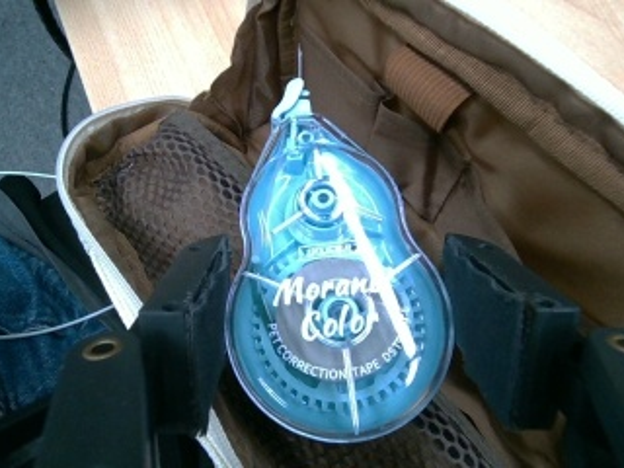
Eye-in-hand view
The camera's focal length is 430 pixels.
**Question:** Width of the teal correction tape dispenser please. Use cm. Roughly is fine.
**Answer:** 4 cm.

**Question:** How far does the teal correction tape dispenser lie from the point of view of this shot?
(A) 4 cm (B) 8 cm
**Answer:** B

